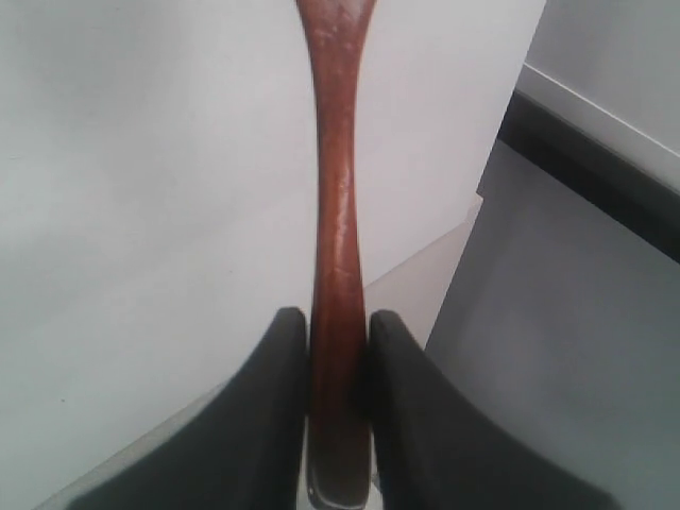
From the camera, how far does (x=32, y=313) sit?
31.3 cm

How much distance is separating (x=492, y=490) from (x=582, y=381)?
124.5 cm

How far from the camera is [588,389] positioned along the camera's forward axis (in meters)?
1.146

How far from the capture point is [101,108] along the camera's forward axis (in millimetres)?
262

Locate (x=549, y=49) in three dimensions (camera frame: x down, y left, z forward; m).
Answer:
(-0.321, -0.371, 0.927)

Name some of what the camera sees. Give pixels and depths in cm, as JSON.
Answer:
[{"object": "spoon", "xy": [337, 214], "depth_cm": 10.7}]

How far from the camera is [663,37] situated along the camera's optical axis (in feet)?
2.570

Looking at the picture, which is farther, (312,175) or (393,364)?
(312,175)

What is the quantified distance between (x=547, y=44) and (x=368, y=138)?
65.1 centimetres

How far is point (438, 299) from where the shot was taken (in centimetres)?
87.4

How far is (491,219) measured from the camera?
1183 mm

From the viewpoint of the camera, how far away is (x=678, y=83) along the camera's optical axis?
79.6 centimetres

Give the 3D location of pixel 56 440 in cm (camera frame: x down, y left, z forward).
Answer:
(16.1, 21.8, 40.9)

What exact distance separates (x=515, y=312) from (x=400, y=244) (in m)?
0.722

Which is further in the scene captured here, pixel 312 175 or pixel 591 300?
pixel 591 300

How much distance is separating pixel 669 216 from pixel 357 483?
37.71 inches

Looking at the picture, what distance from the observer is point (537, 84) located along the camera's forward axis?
97.5cm

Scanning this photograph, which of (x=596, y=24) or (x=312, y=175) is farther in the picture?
(x=596, y=24)
